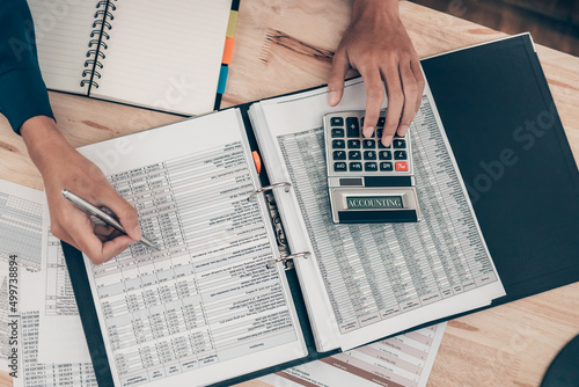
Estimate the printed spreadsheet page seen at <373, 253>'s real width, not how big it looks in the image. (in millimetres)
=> 227 millimetres
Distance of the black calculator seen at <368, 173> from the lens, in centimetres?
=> 65.4 centimetres
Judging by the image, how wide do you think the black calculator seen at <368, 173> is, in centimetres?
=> 10.8 centimetres
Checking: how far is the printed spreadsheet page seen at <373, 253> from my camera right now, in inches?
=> 25.7 inches
